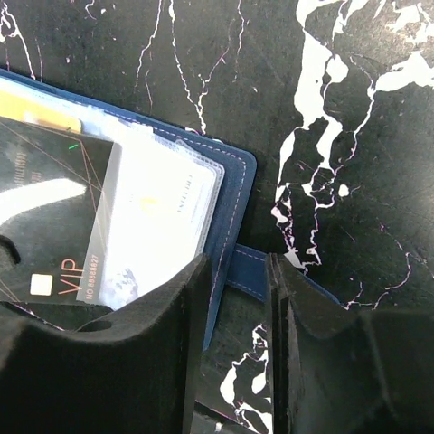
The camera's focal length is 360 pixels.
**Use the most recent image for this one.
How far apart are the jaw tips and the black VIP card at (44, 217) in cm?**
9.3 cm

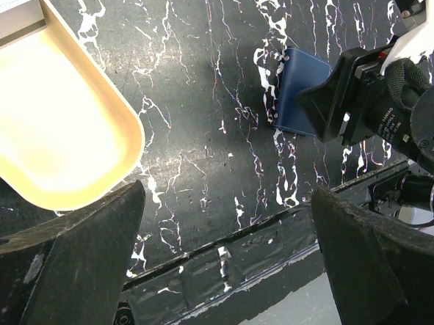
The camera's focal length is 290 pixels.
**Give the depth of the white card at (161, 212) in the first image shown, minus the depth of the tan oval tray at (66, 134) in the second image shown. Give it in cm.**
-8.6 cm

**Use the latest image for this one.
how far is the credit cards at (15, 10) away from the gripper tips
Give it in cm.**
17.7 cm

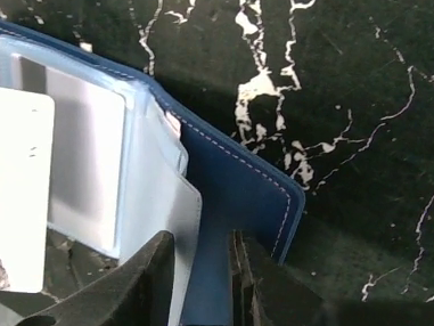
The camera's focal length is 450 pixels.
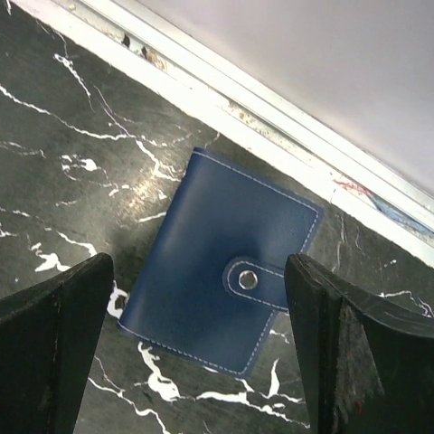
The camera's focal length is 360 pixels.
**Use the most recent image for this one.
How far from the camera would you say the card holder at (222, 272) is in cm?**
18.5 cm

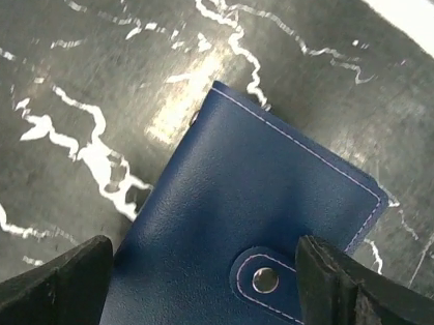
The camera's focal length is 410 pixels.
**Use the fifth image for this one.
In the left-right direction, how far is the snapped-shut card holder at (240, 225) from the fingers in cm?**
right: 1.4 cm

